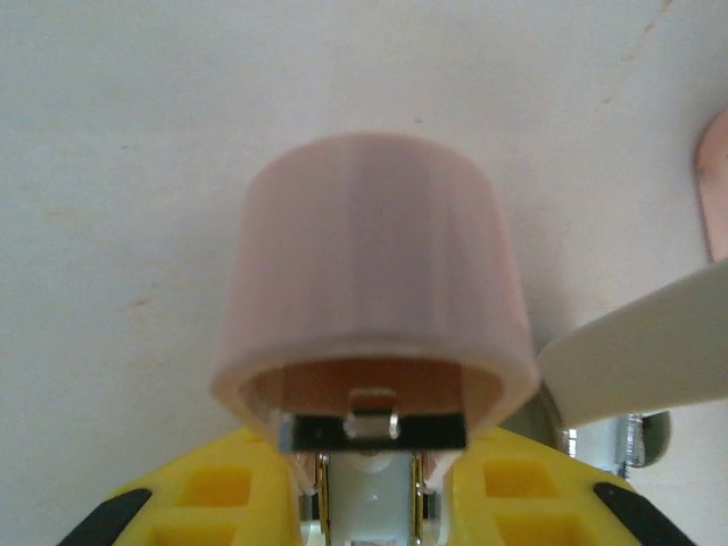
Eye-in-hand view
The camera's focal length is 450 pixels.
Are the camera and the point at (13, 196) separated by more than 4 cm? Return JSON.

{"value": true}

i need the depth for the point at (655, 74)
Answer in centimetres. Return JSON.

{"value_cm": 11.2}

What distance separates the point at (557, 457) from the camera? Answer in centimetres. Return JSON.

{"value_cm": 7.0}

how far apart the point at (655, 74) and the point at (112, 357)
Answer in centimetres. Return JSON.

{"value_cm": 14.2}

Please determine how far apart the point at (523, 236) and the point at (99, 74) are. Answer in centimetres. Return JSON.

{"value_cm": 9.5}

Tell me how far into the scene the point at (112, 357) sits, measured from the camera. Answer in centimetres. Return JSON.

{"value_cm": 8.7}

How far apart are the point at (557, 457) and the point at (13, 196) in real space, point to point? Answer in centimetres. Return JSON.

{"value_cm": 10.5}

